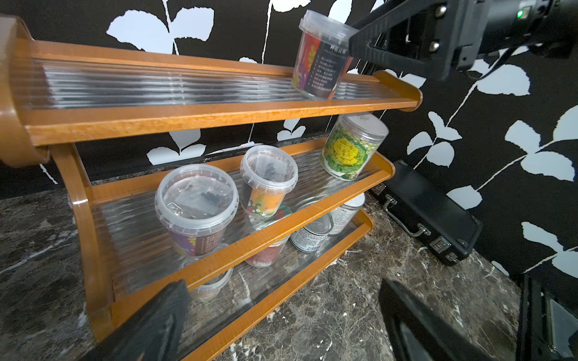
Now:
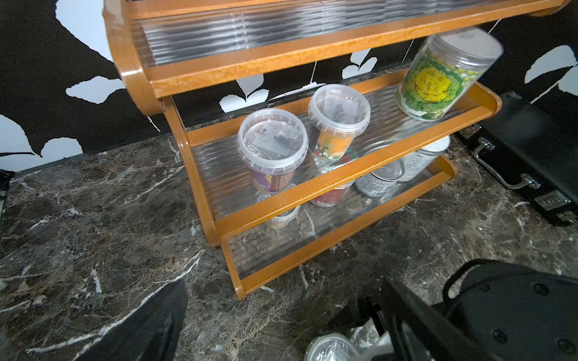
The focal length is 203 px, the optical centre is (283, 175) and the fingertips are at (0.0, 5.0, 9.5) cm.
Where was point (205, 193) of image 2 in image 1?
[105, 264]
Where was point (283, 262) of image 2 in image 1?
[211, 345]
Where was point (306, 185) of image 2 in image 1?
[238, 245]
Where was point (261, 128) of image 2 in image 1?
[187, 184]
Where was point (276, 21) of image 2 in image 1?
[214, 86]
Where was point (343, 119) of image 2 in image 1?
[273, 177]
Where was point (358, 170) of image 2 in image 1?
[290, 226]
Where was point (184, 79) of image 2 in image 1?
[80, 128]
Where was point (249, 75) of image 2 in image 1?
[169, 129]
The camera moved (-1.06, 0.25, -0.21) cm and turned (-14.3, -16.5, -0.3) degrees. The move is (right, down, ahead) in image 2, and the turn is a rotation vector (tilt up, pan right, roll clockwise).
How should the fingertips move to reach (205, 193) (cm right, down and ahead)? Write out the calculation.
Same point in image 1: (105, 264)
Lens distortion: small
Corrected for the turn = (105, 264) rotated by (14.3, 16.5, 0.3) degrees = (197, 198)
Disparity in x = 197 − 205 = -8 px, too small to triangulate
Depth ≈ 22.7 cm
Right of the camera = (x − centre x) × depth / focal length = (205 − 283) × 22.7 / 203 = -8.7 cm
Down from the camera = (y − centre y) × depth / focal length = (193 − 175) × 22.7 / 203 = 2.0 cm
Offset = (right, down, depth) − fingertips = (-8.7, 2.0, 22.7) − (0.0, 5.0, 9.5) = (-8.7, -3.0, 13.2) cm
Between the fingers? no
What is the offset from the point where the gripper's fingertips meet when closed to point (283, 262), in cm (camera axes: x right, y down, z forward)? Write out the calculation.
Same point in image 1: (211, 345)
Lens distortion: small
Corrected for the turn = (211, 345) rotated by (14.3, 16.5, 0.3) degrees = (278, 266)
Disparity in x = 278 − 283 = -5 px, too small to triangulate
Depth ≈ 32.6 cm
Right of the camera ≈ 0.0 cm
Down from the camera ≈ 13.2 cm
Offset = (right, down, depth) − fingertips = (0.0, 13.2, 32.6) − (0.0, 5.0, 9.5) = (0.0, 8.2, 23.1) cm
Between the fingers? no
